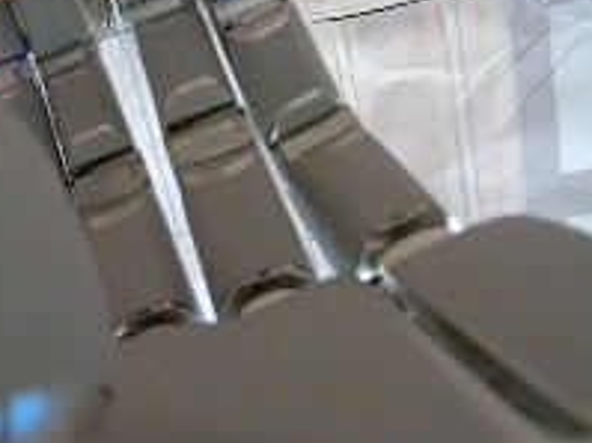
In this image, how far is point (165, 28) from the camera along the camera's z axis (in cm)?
12.5

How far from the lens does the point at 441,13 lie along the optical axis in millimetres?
494

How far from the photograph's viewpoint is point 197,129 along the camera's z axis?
12.0cm

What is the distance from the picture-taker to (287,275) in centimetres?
10.9

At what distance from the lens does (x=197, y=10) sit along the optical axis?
0.414 ft

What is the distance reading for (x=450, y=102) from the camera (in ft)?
1.705

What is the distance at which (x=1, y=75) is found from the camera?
12.4cm

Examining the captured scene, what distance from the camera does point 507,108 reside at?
1.712ft

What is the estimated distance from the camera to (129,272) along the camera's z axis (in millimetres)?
110
